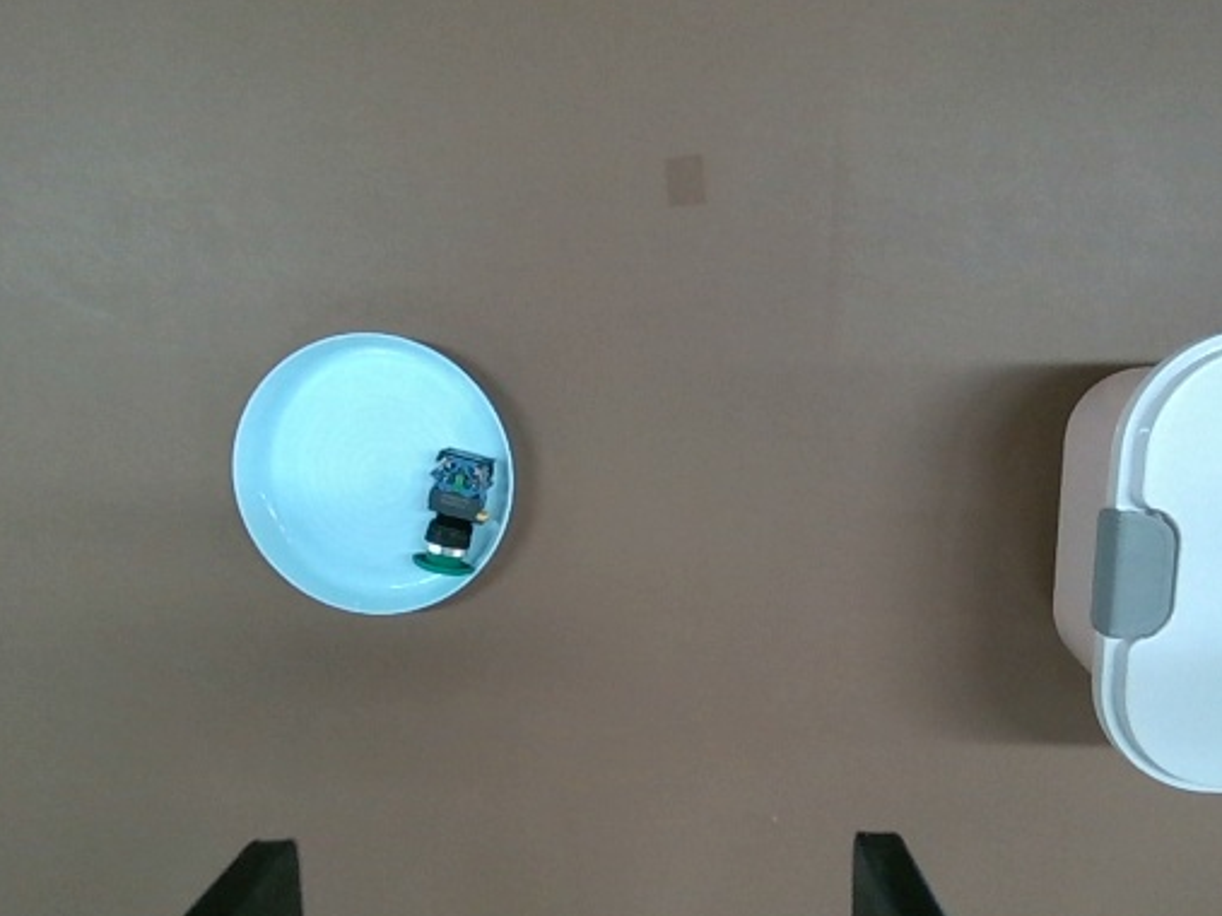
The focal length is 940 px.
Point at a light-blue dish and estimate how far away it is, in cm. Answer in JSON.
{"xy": [348, 423], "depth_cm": 61.1}
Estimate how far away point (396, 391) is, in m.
0.606
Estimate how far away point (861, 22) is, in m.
0.559
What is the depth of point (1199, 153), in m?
0.562
